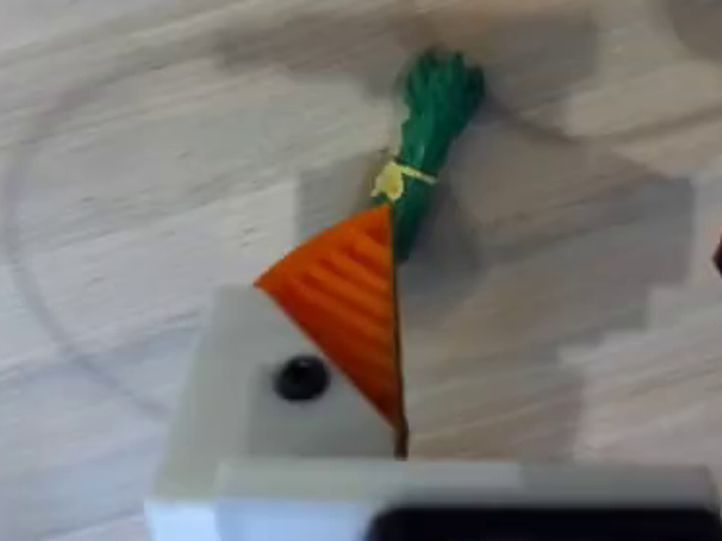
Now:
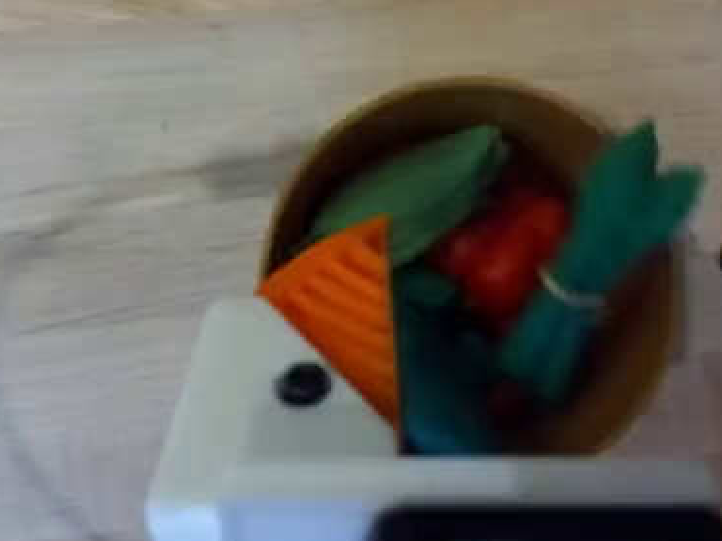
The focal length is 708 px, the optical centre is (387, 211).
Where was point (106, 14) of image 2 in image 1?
out of view
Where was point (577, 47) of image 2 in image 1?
out of view
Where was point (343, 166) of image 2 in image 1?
out of view
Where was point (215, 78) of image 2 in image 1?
out of view
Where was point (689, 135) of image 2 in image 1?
out of view
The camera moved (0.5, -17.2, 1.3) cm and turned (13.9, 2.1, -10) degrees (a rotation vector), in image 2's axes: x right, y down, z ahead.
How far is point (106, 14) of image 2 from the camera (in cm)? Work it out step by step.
Match in image 1: out of view, so can't triangulate
Depth by eye ≈ 32.9 cm
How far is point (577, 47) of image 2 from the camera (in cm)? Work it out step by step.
Match in image 1: out of view, so can't triangulate
Depth by eye ≈ 33.8 cm
